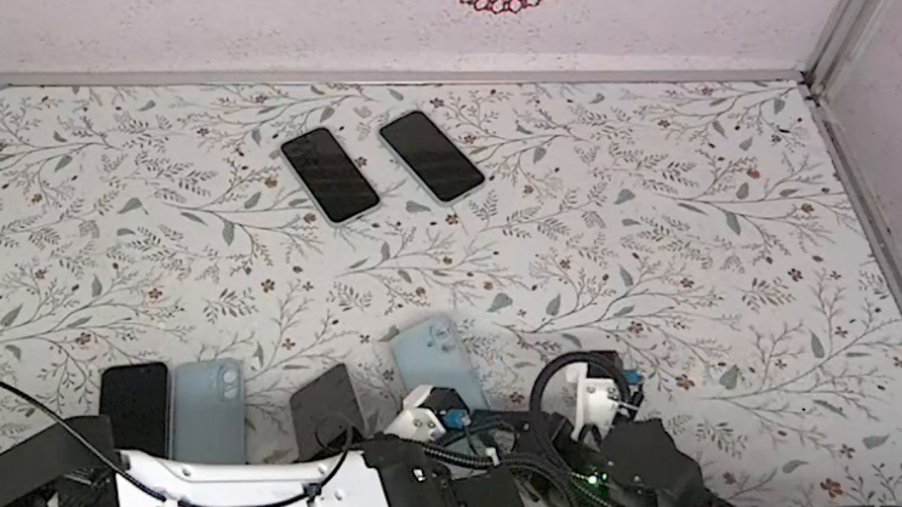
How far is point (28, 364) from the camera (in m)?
0.966
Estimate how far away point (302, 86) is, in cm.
123.4
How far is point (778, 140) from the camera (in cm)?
117.6
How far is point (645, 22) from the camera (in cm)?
122.6
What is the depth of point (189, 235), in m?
1.085
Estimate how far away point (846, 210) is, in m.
1.104
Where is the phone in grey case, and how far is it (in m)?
(338, 186), 1.119 m
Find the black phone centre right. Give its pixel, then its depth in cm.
(434, 158), 114.5 cm
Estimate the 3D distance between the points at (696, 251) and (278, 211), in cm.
50.0
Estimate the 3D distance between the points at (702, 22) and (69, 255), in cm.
87.7
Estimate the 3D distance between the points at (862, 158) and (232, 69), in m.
0.863
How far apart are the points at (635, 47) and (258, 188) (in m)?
0.563
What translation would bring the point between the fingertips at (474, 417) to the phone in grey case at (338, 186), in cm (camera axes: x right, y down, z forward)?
-13.4, -21.5, 26.0
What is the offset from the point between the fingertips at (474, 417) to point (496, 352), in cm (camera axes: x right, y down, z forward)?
4.0, -3.7, 12.1
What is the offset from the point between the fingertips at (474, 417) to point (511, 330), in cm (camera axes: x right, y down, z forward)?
5.8, -5.8, 13.7
